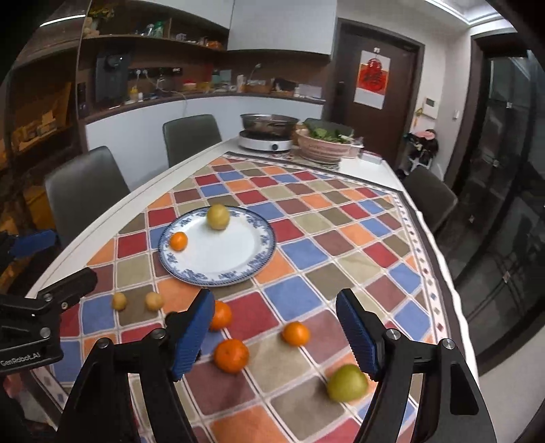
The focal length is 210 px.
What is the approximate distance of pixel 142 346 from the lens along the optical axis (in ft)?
0.199

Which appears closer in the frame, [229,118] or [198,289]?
[198,289]

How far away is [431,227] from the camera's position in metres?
0.565

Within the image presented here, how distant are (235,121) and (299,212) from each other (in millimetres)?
1809

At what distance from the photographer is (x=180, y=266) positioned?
1.022ft

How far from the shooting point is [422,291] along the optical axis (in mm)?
328

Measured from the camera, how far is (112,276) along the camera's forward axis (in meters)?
0.279

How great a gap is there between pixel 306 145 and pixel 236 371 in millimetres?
783

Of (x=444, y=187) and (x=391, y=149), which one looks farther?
(x=391, y=149)

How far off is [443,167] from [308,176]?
166.3 cm

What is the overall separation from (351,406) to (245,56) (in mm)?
2615

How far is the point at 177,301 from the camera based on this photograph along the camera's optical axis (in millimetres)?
271

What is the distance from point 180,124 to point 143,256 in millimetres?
801

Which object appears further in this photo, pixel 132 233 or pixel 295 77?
pixel 295 77

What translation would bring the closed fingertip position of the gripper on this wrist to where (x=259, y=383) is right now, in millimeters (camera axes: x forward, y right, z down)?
(68, -20, 135)

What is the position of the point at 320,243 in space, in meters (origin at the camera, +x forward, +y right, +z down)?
(0.411, 0.088, 0.017)

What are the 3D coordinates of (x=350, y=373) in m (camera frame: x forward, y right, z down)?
(0.176, 0.078, 0.147)

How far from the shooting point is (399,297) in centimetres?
31.5

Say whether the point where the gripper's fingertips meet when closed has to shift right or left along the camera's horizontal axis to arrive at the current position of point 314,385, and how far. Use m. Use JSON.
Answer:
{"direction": "right", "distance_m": 0.045}

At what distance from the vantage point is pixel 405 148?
1837 mm

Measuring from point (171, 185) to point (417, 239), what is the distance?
69.7 cm

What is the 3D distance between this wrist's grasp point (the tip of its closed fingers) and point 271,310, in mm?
168

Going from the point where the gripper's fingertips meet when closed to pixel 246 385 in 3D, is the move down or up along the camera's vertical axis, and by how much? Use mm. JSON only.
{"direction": "down", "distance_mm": 137}

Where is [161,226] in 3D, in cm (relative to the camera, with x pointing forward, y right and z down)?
(40.0, -24.2, -1.8)

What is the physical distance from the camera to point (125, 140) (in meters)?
0.810

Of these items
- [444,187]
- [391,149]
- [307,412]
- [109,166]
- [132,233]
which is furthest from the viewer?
[391,149]

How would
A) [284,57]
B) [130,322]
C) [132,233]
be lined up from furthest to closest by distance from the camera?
1. [284,57]
2. [132,233]
3. [130,322]
